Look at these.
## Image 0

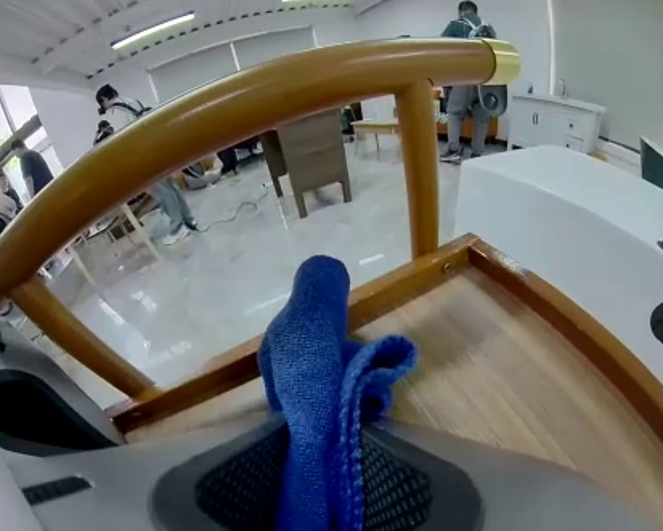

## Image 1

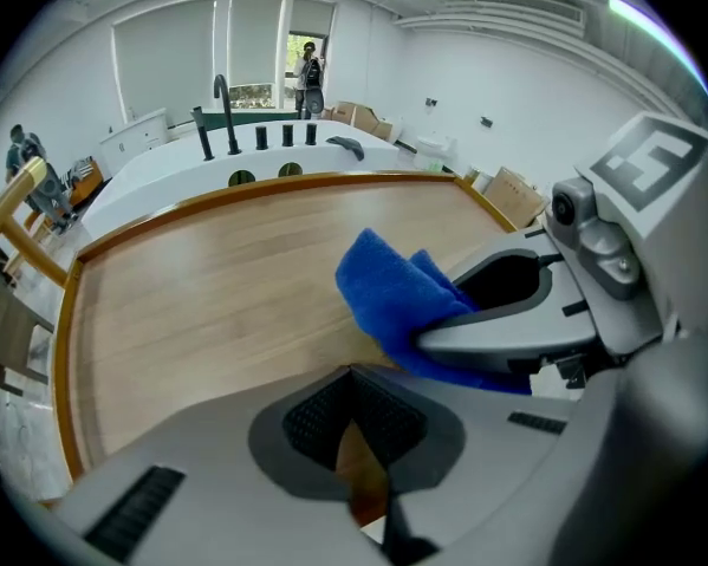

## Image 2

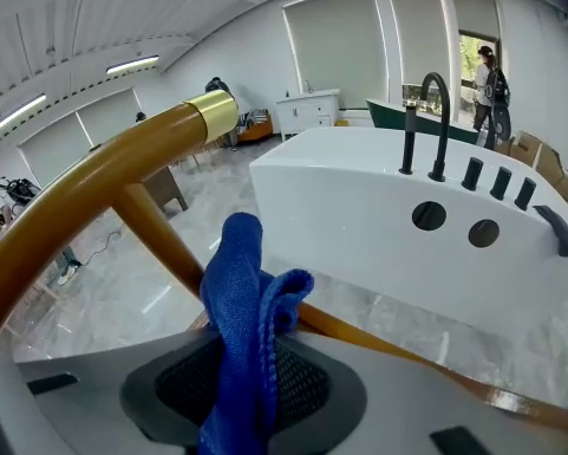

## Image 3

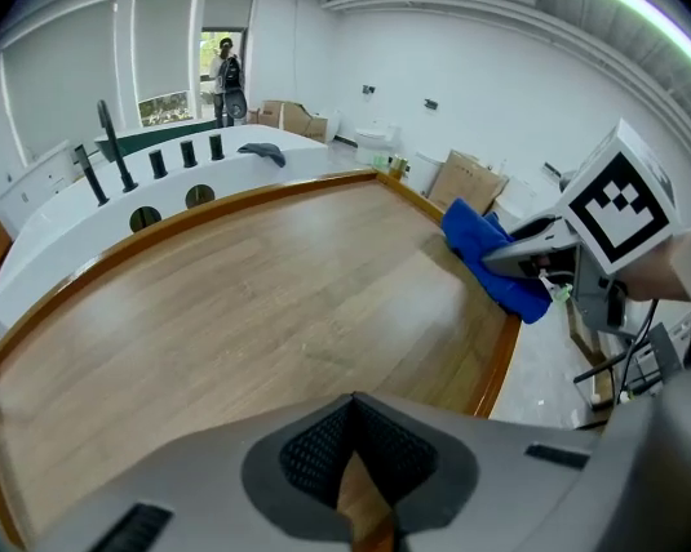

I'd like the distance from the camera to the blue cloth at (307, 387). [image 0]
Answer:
9.0 cm
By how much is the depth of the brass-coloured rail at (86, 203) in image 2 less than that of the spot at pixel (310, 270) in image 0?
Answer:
7.2 cm
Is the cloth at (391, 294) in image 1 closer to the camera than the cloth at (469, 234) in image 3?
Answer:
yep
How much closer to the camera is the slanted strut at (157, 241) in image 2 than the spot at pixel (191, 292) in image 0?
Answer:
135.3 cm
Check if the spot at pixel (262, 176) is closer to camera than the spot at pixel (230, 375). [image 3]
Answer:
nope
